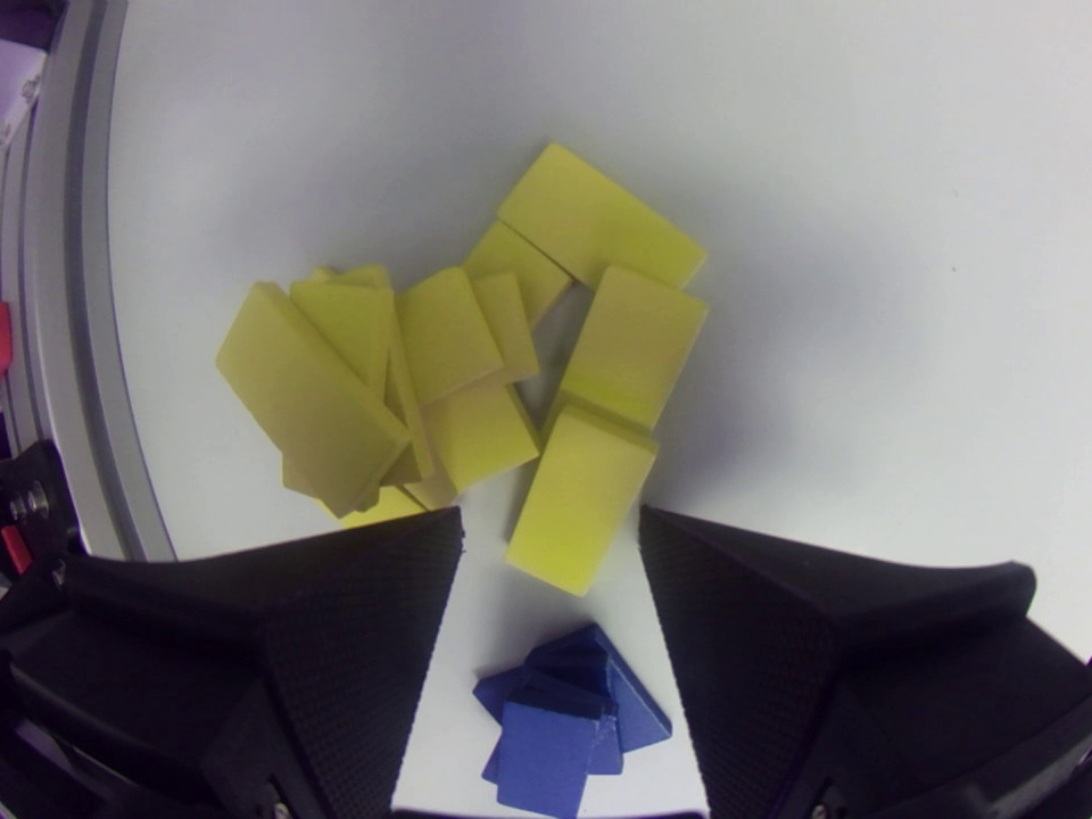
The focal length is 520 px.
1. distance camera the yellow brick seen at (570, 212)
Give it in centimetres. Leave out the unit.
10.6
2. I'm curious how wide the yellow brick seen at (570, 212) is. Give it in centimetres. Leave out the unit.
2.1
